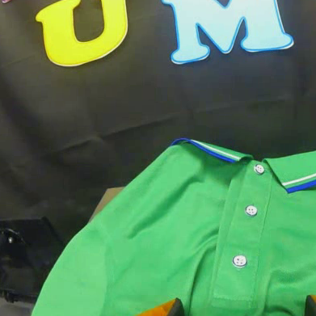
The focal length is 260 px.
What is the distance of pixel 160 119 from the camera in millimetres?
814

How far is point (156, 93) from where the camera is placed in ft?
2.598

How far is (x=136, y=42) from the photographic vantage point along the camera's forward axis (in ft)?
2.458

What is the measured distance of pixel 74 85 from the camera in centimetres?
80.9

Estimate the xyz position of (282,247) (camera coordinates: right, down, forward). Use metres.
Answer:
(0.082, 0.069, 0.155)

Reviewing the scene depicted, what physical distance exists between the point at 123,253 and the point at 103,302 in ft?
0.175

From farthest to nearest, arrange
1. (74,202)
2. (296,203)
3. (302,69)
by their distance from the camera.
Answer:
1. (74,202)
2. (302,69)
3. (296,203)

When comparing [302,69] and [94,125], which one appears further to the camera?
[94,125]

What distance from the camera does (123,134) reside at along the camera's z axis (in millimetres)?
846

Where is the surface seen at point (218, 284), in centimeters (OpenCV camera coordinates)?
(3.3, 9.0, 14.4)

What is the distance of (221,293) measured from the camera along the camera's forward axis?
0.458 ft

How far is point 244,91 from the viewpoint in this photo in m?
0.737

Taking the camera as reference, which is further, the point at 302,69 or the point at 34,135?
the point at 34,135

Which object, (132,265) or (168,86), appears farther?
(168,86)

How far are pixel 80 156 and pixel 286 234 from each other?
0.799m

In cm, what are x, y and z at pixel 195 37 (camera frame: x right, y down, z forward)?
(7.6, -41.5, 71.3)

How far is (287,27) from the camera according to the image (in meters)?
0.635

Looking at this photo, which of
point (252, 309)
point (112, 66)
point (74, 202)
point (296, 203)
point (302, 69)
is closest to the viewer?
point (252, 309)

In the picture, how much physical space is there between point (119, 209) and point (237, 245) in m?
0.127

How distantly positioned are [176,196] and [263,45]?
2.166 feet

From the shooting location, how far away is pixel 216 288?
143mm

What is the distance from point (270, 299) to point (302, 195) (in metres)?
0.111

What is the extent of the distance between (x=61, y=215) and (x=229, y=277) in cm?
88.6
